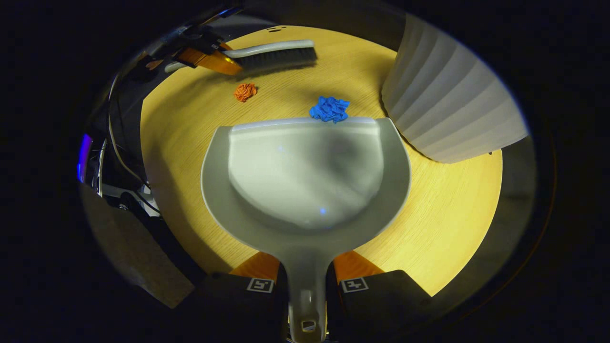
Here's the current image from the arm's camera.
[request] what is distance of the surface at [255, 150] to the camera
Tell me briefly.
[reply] From where the picture was taken, the surface at [255, 150] is about 17.5 cm away.
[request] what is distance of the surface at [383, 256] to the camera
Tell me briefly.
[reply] From where the picture was taken, the surface at [383, 256] is about 16.5 cm away.
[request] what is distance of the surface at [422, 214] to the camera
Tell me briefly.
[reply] From where the picture was taken, the surface at [422, 214] is about 17.0 cm away.
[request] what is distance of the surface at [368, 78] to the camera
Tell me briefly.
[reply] From where the picture was taken, the surface at [368, 78] is about 21.3 cm away.
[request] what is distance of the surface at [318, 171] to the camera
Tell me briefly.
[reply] From where the picture was taken, the surface at [318, 171] is about 17.0 cm away.
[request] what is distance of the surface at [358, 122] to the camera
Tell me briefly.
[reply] From where the picture was taken, the surface at [358, 122] is about 16.6 cm away.
